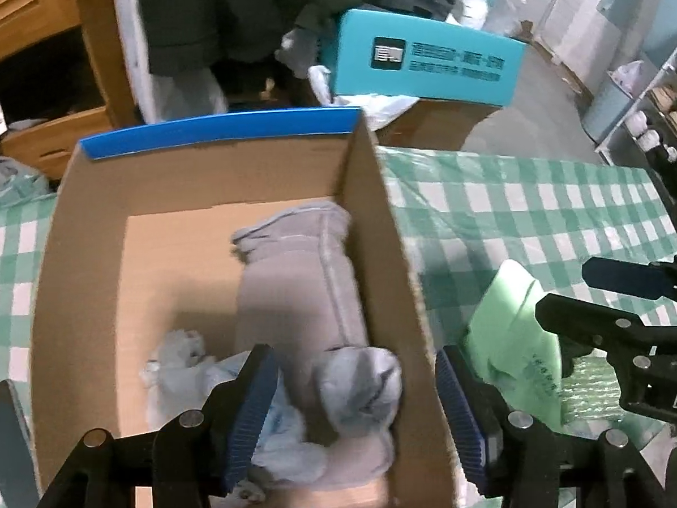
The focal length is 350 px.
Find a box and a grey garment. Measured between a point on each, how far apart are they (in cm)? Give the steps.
Box: at (379, 51), depth: about 44.1 cm
Grey garment: at (298, 299), depth: about 22.8 cm
Difference across the image: about 34.0 cm
Depth difference = 44.1 - 22.8 = 21.3 cm
Distance = sqrt(difference across the image^2 + depth difference^2) = sqrt(34.0^2 + 21.3^2) = 40.1 cm
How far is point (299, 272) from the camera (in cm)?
23.4
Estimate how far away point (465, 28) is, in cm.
44.0
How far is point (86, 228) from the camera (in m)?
0.21
